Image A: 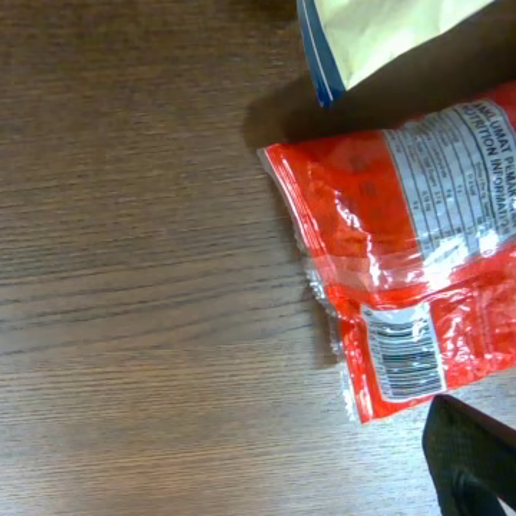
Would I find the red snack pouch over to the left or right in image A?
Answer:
right
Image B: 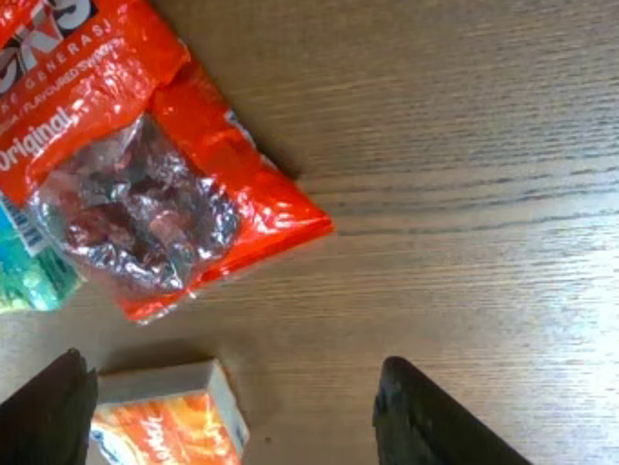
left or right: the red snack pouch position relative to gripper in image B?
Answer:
left
